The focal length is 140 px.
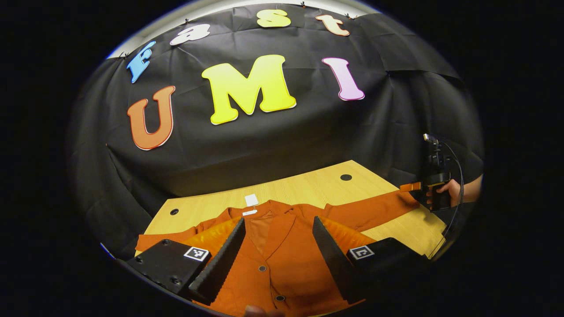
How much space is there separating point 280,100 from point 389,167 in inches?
35.22

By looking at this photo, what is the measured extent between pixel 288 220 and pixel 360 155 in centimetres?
58.7

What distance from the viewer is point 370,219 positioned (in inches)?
13.04

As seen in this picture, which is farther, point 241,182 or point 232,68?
point 241,182

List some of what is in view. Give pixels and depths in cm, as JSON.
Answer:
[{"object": "wooden table", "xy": [309, 187], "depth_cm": 58.2}]

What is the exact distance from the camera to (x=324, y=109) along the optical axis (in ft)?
1.89

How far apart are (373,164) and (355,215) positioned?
55.5 centimetres

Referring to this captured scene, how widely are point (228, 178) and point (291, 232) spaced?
40.6 centimetres

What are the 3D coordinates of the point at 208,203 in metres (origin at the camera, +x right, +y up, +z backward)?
(-0.340, -0.226, -0.564)

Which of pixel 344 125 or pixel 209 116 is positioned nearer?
pixel 209 116

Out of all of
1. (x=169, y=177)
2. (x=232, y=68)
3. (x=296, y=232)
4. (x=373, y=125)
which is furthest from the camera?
(x=373, y=125)

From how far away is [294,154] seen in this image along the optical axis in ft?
2.08

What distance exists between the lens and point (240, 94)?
49.2 cm

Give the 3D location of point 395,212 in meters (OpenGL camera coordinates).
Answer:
(0.367, -0.190, -0.314)

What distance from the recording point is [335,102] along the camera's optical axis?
0.57 metres

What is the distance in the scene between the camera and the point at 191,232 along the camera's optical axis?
35.3 centimetres

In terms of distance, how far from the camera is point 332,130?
2.058ft

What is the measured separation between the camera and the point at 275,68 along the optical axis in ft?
1.55
